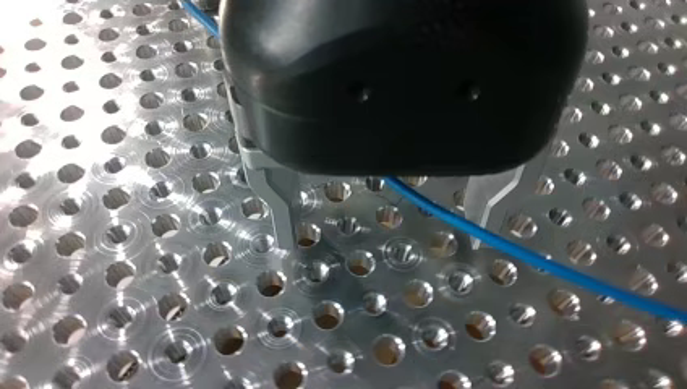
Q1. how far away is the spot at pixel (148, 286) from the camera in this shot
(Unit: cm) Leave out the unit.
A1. 14.8

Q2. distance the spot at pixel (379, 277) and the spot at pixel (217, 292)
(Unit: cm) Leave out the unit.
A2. 5.0

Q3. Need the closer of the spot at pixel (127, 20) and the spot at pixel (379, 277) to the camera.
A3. spot at pixel (379, 277)

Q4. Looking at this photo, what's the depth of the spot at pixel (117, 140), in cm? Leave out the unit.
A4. 17.7

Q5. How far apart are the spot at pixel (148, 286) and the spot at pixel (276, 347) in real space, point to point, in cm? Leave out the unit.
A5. 4.3

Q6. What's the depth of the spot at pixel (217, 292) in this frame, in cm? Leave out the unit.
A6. 14.9

